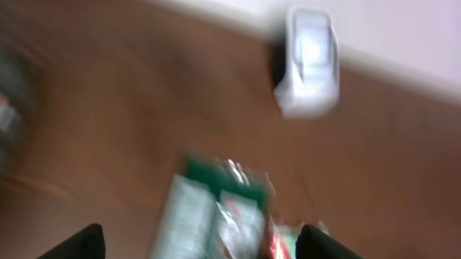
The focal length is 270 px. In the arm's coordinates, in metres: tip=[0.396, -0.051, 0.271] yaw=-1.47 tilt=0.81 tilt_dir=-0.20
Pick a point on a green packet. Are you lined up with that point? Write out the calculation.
Green packet: at (216, 213)
Spot straight below the gripper: (134, 231)
Offset right in the image ≈ 0.109 m
Offset up in the image ≈ 0.026 m
Image right, in the arm's axes = (cos(yaw), sin(yaw)) = (cos(-1.47), sin(-1.47)) = (0.101, -0.995)
Image up, in the arm's axes = (-sin(yaw), cos(yaw)) = (0.995, 0.101)
Move = offset right * image right + offset up * image up = 0.109 * (0.101, -0.995) + 0.026 * (0.995, 0.101) = (0.037, -0.106) m
Goal = tip + move = (0.396, -0.051) + (0.037, -0.106) = (0.433, -0.157) m
Distance to move = sqrt(0.037^2 + (-0.106)^2) = 0.112 m
Lined up (within 0.02 m)? 0.112 >= 0.02, so no
